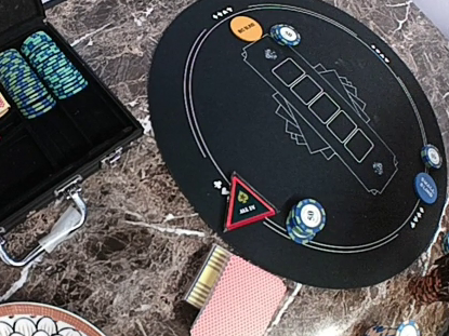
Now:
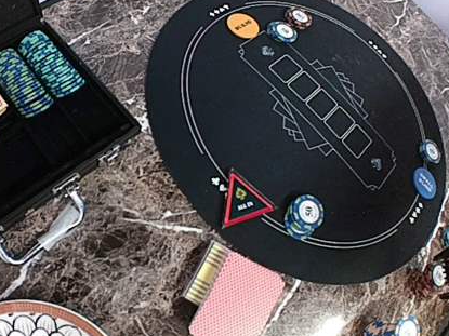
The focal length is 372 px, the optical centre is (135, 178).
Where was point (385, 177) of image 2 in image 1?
[387, 182]
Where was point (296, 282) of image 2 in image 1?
[298, 286]
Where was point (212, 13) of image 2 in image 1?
[215, 15]
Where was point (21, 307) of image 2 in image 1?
[21, 309]
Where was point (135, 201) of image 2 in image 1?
[137, 204]
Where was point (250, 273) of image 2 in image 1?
[252, 277]
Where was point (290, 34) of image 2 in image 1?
[293, 37]
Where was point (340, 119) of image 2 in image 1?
[342, 123]
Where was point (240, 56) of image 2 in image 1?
[243, 59]
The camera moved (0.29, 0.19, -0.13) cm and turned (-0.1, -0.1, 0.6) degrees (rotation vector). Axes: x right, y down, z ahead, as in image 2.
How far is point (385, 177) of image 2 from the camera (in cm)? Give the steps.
Same point in image 1: (387, 182)
Lens distortion: too large to triangulate
Depth ≈ 42.5 cm
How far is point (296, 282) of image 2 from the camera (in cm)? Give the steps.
Same point in image 1: (298, 286)
Lens distortion: too large to triangulate
Depth ≈ 37.4 cm
